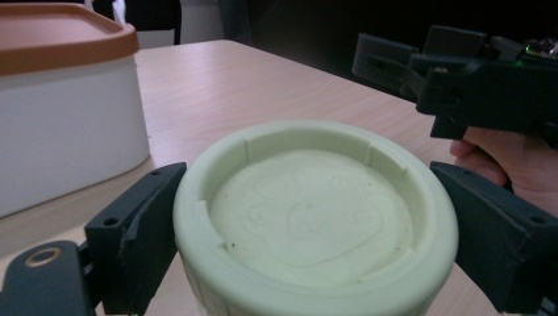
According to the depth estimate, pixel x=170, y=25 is 90 centimetres from the camera.
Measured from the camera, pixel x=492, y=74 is 12 centimetres away.
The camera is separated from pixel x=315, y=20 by 125 centimetres.
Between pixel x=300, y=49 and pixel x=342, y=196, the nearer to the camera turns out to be pixel x=342, y=196.
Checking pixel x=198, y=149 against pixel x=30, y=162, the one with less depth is pixel x=30, y=162.
